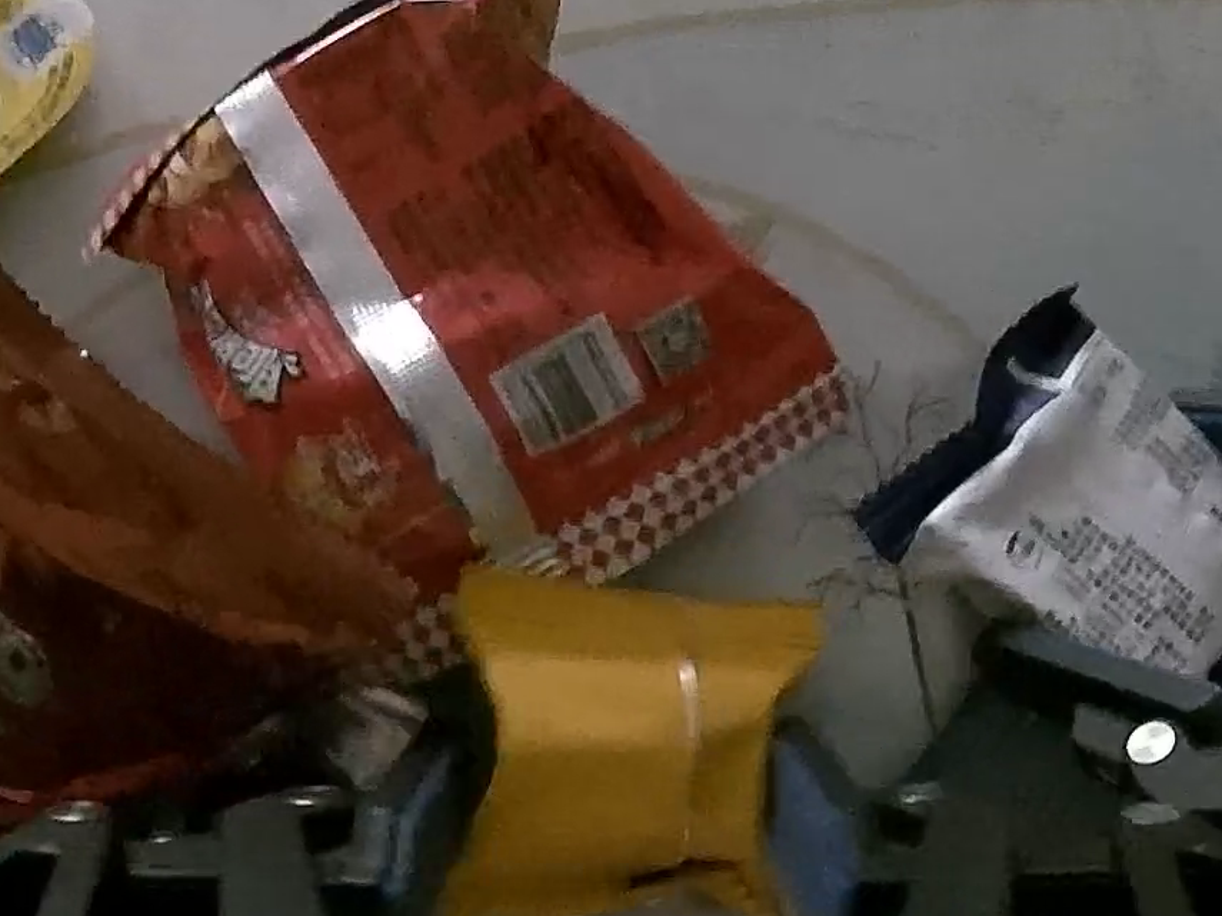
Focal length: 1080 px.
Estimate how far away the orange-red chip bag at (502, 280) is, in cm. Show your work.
Physical size ≈ 7.6 cm
Endpoints: (242, 452), (668, 172)
Size in the image = √((668 − 242)² + (452 − 172)²) = 510 px
Distance from the camera = focal length × physical size / size in the image = 1080 × 7.6 / 510 = 16.1 cm
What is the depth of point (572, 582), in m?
0.16
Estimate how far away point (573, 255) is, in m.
0.16
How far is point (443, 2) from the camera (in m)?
0.15
